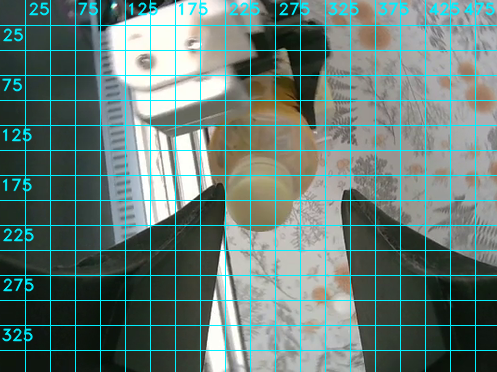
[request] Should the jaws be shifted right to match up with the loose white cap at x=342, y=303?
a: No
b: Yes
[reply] b
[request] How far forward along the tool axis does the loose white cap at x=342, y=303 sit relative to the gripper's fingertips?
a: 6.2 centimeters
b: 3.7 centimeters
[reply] a
